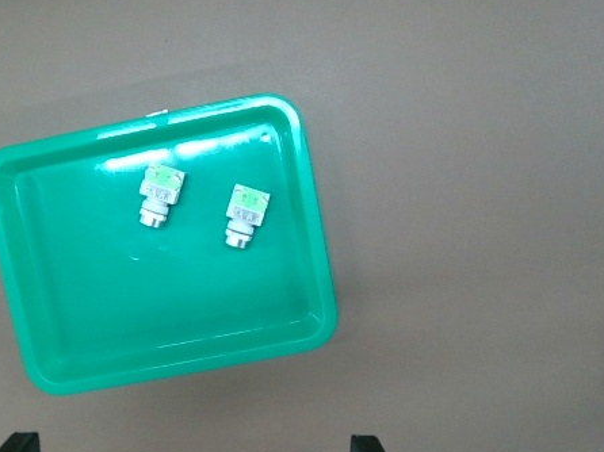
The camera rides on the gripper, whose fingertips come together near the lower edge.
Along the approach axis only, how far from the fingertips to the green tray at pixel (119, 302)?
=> about 40.5 centimetres
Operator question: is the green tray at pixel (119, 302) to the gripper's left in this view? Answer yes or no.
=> yes
